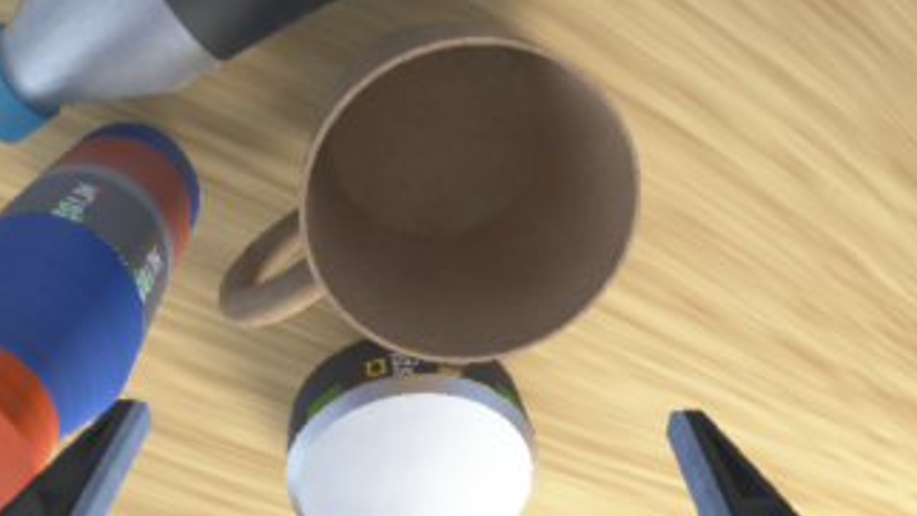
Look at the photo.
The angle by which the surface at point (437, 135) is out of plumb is 90 deg.
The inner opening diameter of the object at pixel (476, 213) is 2.9 inches.
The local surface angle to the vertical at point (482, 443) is 90 deg.
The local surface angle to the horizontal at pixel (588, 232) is 89 deg.
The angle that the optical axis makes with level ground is 64 deg.
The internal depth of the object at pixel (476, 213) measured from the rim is 2.5 inches.
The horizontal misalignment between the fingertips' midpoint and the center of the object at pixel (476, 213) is 0.9 inches.
